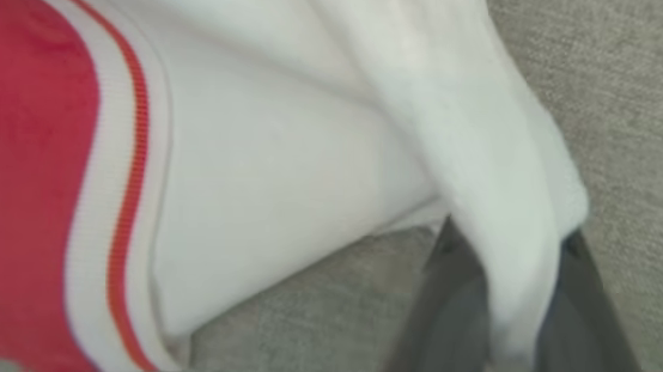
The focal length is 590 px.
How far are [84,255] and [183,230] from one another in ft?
0.07

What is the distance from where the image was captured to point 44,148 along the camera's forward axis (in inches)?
5.56

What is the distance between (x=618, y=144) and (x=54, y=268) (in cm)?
11.7

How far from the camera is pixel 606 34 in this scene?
4.03 inches

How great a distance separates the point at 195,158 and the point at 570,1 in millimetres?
82

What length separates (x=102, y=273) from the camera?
0.452ft

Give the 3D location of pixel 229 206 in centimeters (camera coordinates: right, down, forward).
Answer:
(-2.0, 0.4, 12.9)

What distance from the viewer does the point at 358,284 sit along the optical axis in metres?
0.12

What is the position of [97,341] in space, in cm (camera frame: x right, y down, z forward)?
(-4.6, 3.1, 14.1)

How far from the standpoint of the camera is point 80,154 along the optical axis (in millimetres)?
138

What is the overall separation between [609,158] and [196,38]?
0.08 metres

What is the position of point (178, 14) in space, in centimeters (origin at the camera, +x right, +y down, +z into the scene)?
(-2.9, -3.3, 12.0)

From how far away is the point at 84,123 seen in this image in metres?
0.14

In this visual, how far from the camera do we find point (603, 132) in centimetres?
10.4

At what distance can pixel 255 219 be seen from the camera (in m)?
0.13

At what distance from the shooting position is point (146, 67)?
0.430 ft

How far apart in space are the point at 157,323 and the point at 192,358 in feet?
0.03

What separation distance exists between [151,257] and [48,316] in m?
0.03
